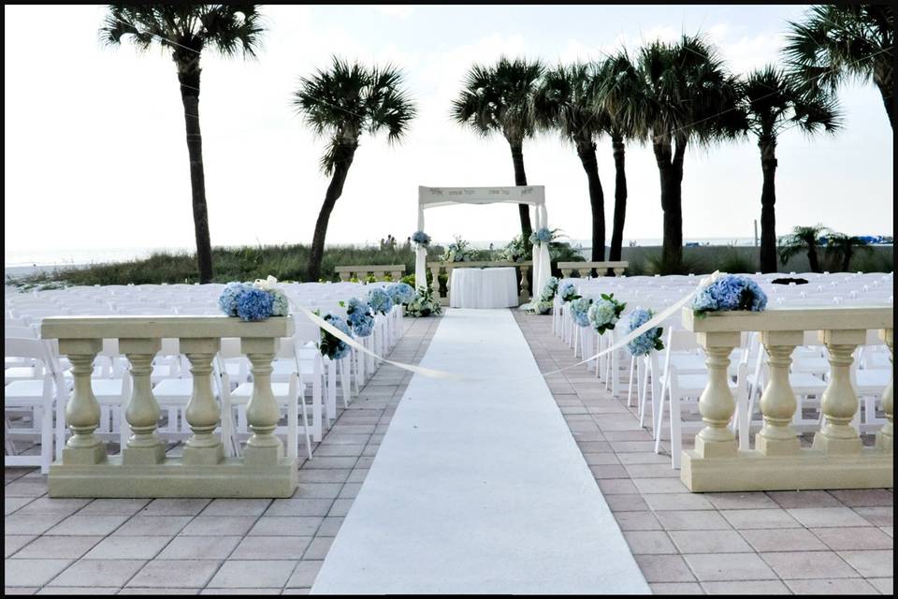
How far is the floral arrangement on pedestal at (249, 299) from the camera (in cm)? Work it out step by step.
Edge pixels: (219, 307), (286, 296)
Actual span ≈ 34.7 cm
Span in the image = √((286 - 219)² + (307 - 296)²) = 68 px
Focal length ≈ 820 px
Distance from the camera = focal length × actual span / span in the image = 820 × 34.7 / 68 = 418.4 cm
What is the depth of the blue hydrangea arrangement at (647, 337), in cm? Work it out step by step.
Edge pixels: (641, 307), (641, 356)
Actual span ≈ 34.5 cm
Span in the image = 356 - 307 = 49 px
Distance from the camera = focal length × actual span / span in the image = 820 × 34.5 / 49 = 577.3 cm
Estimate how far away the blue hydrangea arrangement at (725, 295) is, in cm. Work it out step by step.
Edge pixels: (690, 305), (768, 299)
Actual span ≈ 39.4 cm
Span in the image = √((768 - 690)² + (305 - 299)²) = 78 px
Distance from the camera = focal length × actual span / span in the image = 820 × 39.4 / 78 = 414.2 cm
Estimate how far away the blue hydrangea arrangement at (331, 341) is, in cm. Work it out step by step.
Edge pixels: (335, 314), (335, 360)
Actual span ≈ 34.3 cm
Span in the image = 360 - 314 = 46 px
Distance from the camera = focal length × actual span / span in the image = 820 × 34.3 / 46 = 611.4 cm
